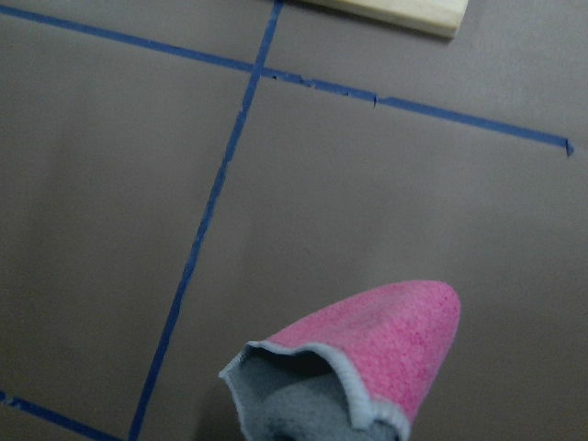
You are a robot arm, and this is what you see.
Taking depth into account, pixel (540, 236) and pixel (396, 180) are 0.139 m apart.
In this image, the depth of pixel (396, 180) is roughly 0.410 m.
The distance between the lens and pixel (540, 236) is 0.387 m.
